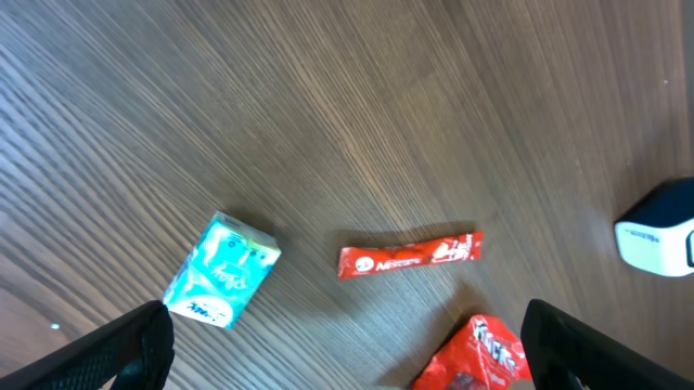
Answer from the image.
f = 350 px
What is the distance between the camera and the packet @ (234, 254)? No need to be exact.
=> approx. 9 inches
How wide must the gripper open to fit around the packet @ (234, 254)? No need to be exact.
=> approx. 2 inches
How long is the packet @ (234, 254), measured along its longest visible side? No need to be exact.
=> approx. 3 inches
